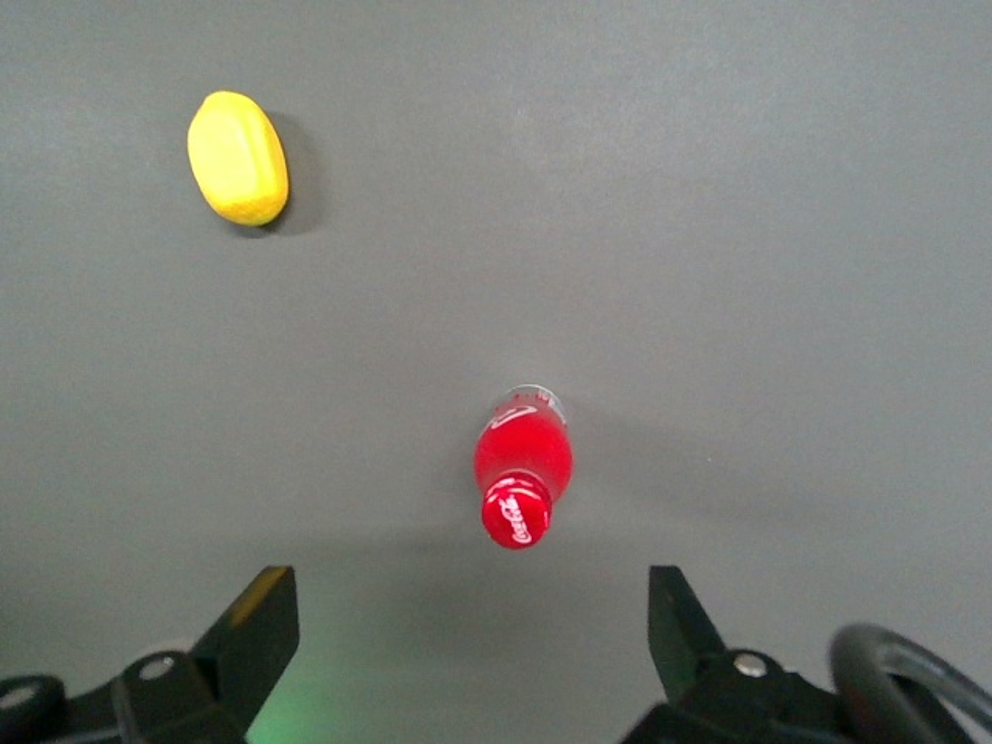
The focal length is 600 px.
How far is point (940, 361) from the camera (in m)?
0.393
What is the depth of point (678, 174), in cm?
38.9
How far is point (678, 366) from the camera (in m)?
0.403
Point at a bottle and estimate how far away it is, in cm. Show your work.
Location: (521, 450)
Opposite edges: (475, 466), (571, 466)
Apparent size = 571 - 475 = 96 px
Actual size ≈ 4.8 cm
Depth = focal length · actual size / apparent size = 600 · 4.8 / 96 = 30.0 cm
